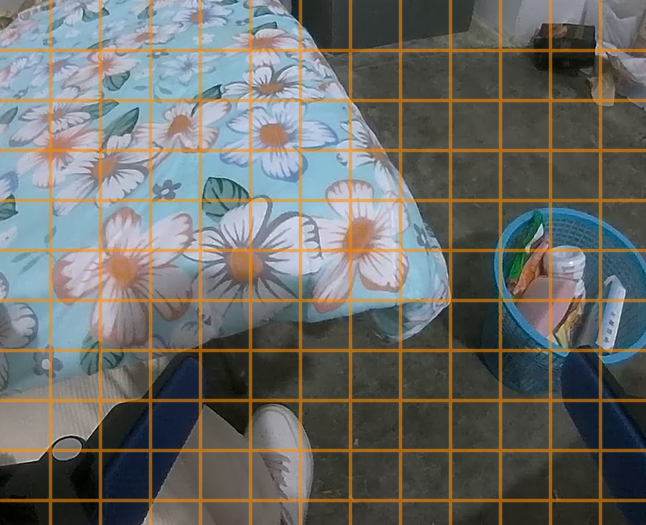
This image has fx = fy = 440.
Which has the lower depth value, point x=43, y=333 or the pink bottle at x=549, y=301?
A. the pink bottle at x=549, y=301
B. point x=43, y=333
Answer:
B.
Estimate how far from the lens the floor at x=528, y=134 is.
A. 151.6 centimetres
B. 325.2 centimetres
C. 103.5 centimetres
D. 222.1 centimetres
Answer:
C.
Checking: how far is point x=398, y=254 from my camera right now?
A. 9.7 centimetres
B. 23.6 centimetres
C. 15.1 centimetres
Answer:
B.
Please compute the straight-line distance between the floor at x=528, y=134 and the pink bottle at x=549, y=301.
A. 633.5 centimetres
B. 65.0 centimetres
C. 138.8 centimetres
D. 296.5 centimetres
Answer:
B.
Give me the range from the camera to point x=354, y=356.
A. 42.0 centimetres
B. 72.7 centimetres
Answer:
B.
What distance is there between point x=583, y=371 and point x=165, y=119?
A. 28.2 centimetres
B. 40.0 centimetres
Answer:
A.
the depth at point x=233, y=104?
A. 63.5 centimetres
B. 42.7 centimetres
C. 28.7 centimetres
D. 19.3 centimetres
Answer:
C.
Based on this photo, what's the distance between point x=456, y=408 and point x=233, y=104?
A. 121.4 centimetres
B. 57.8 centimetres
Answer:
B.
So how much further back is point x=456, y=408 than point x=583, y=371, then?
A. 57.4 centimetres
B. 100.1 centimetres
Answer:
A.
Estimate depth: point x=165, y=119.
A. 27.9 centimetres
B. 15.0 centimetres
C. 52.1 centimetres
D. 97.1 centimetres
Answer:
A.
